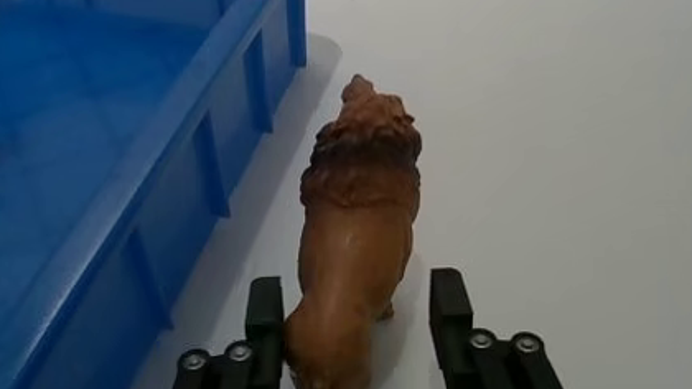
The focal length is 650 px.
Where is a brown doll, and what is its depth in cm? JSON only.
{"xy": [361, 180], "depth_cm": 17.7}
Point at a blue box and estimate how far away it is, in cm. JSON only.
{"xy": [116, 18], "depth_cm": 32.7}
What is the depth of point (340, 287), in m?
0.165
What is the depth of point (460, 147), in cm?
27.1
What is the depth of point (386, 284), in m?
0.169
